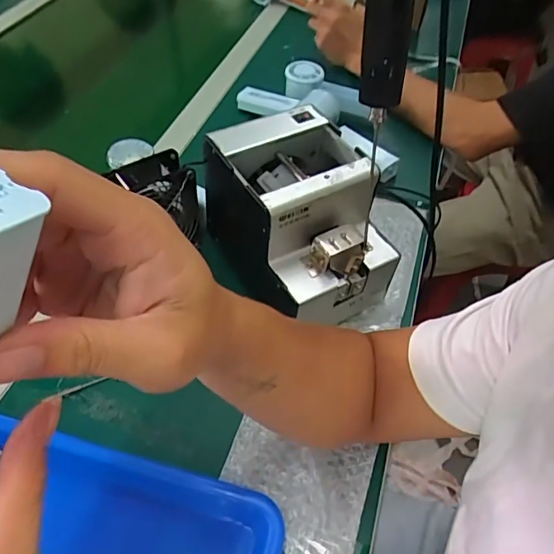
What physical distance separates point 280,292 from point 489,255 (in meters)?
0.61

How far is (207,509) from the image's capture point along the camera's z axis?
400mm

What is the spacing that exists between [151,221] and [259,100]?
0.62 metres

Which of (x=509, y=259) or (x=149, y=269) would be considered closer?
(x=149, y=269)

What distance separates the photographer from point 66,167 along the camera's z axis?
156 millimetres

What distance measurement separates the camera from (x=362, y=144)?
0.72 m

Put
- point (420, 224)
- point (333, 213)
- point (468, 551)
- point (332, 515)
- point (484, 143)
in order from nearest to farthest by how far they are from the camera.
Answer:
1. point (468, 551)
2. point (332, 515)
3. point (333, 213)
4. point (420, 224)
5. point (484, 143)

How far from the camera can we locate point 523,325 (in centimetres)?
30.0

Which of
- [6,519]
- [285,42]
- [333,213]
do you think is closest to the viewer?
[6,519]

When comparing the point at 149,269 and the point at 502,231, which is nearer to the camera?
the point at 149,269

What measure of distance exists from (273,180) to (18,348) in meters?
0.37

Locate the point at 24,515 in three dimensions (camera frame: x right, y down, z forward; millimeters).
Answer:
(-89, 84, 177)

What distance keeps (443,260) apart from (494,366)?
64.3 centimetres

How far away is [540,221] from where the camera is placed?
3.033 ft

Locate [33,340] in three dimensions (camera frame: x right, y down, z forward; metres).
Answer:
(-0.073, 0.019, 0.151)

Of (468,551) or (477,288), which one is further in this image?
(477,288)

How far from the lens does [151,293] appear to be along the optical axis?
185 millimetres

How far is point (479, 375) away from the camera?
1.050 feet

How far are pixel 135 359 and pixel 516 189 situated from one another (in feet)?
3.11

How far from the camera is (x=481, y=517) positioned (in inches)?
12.79

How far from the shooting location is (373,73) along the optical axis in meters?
0.38

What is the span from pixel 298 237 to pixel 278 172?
0.07 metres

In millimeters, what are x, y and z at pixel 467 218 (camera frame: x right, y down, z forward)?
(356, -110, 941)
